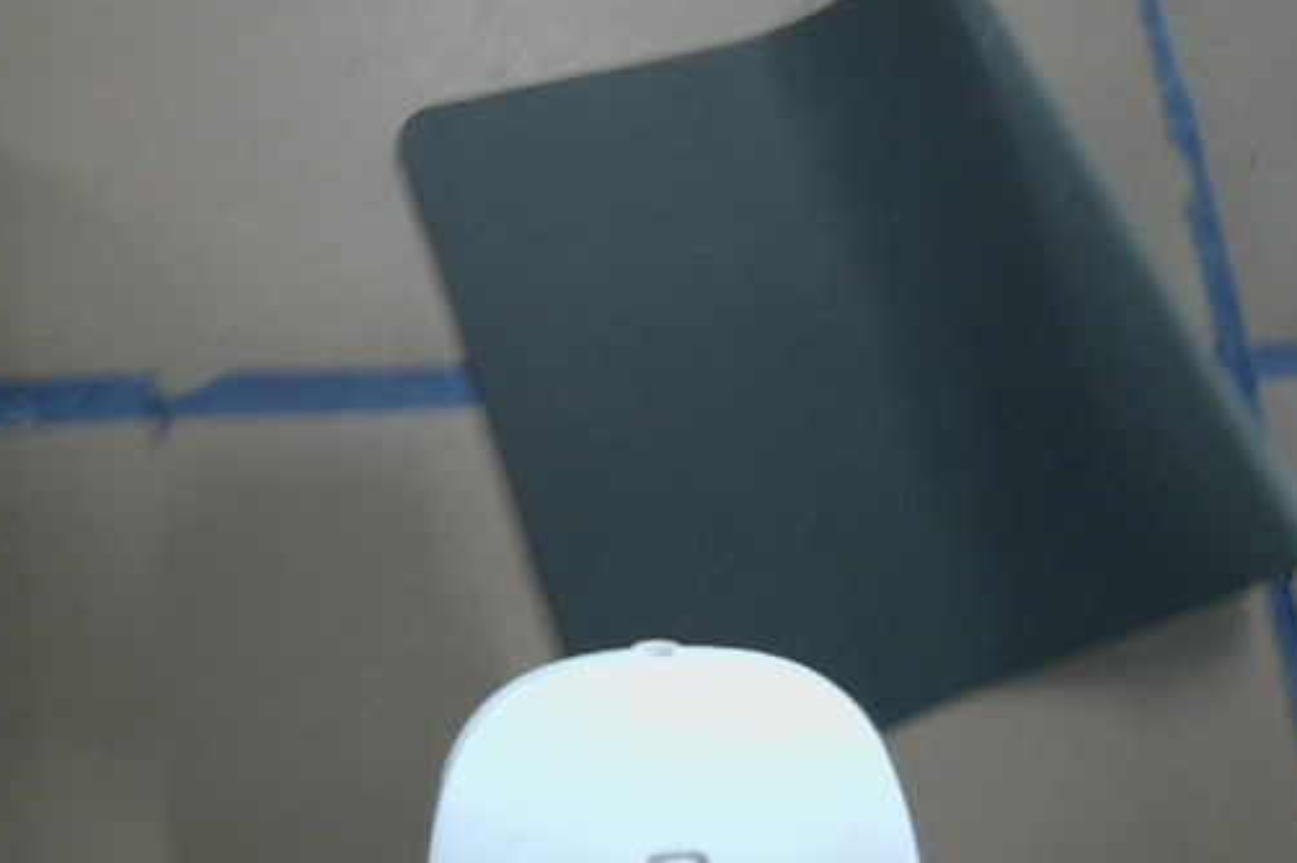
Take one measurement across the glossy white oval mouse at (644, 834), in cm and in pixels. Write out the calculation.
Real span ≈ 5.5 cm
Edges: (432, 834), (913, 834)
Apparent span = 913 - 432 = 481 px
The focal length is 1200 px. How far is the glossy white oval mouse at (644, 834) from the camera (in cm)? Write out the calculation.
Depth = focal length * real span / apparent span = 1200 * 5.5 / 481 = 13.7 cm
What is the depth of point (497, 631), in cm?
24.9
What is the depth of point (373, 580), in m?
0.246
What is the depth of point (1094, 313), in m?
0.281
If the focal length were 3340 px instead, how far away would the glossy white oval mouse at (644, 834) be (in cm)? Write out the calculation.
Depth = focal length * real span / apparent span = 3340 * 5.5 / 481 = 38.2 cm
